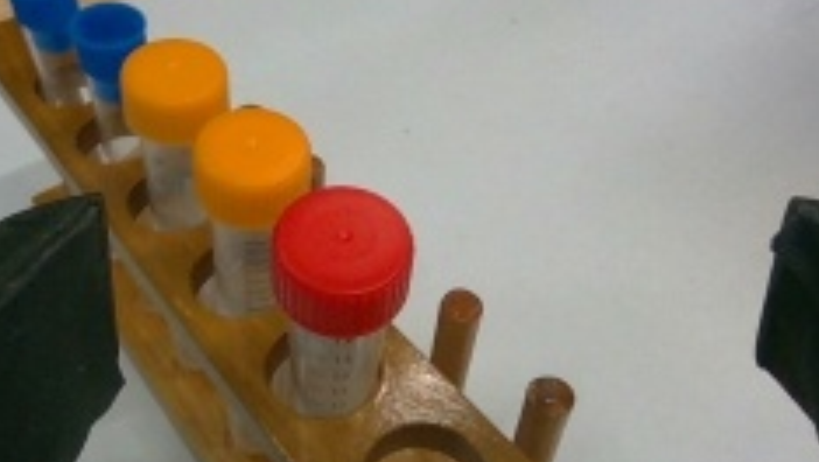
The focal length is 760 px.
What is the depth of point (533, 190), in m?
0.31
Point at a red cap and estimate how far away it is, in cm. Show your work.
Location: (344, 239)
Edges: (343, 187), (343, 337)
Span in pixels = 337 - 187 = 150 px
Real span ≈ 2.2 cm
Depth = focal length · real span / span in pixels = 760 · 2.2 / 150 = 11.1 cm
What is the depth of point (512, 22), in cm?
40.1
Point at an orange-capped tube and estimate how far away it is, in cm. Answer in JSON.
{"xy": [173, 75], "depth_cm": 14.9}
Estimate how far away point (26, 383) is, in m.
0.07
